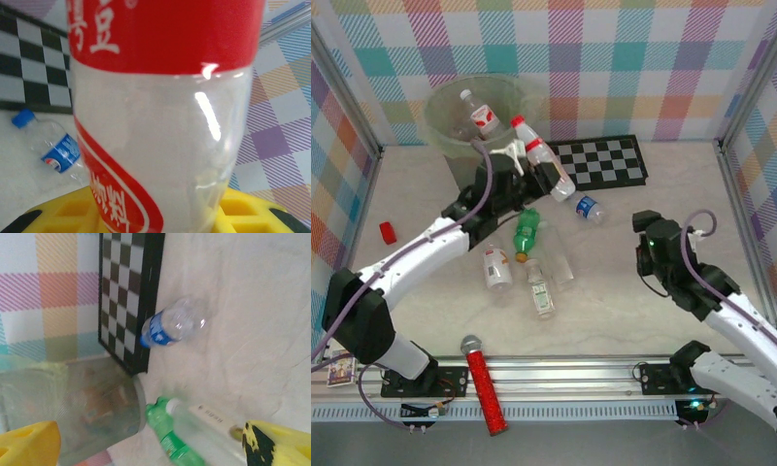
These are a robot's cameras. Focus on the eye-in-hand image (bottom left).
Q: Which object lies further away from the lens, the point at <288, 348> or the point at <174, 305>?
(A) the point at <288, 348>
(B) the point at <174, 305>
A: (B)
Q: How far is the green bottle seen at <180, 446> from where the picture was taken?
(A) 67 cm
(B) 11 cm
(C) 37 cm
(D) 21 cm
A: (C)
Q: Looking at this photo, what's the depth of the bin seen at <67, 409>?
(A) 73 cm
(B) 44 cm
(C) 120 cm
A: (B)
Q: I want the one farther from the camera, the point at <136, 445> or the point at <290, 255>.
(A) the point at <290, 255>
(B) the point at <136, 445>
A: (B)
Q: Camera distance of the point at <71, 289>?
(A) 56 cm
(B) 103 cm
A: (A)
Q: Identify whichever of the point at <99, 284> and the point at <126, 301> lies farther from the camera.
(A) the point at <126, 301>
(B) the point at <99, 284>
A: (B)
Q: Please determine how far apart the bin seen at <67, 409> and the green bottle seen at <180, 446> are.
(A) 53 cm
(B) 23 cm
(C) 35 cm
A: (B)
